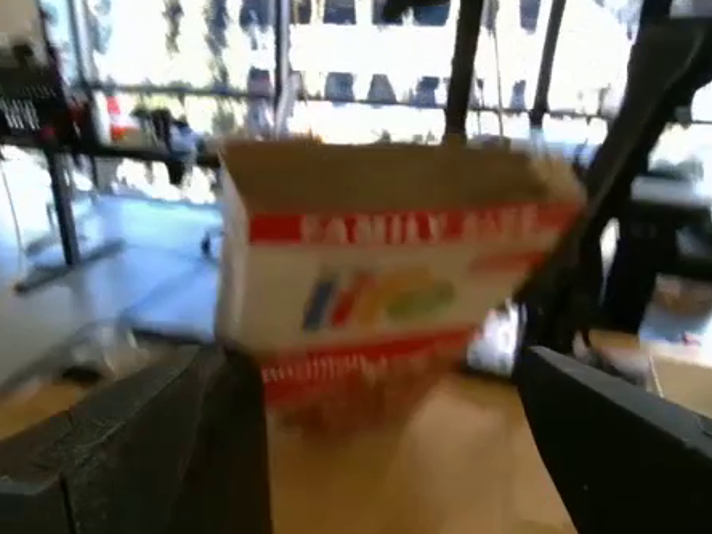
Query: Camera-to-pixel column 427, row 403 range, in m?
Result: 0.57
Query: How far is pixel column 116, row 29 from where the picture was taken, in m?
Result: 3.43
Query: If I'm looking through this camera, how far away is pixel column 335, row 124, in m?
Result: 3.34
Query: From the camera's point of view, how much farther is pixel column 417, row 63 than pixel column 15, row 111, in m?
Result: 1.04
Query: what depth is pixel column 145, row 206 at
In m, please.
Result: 3.74
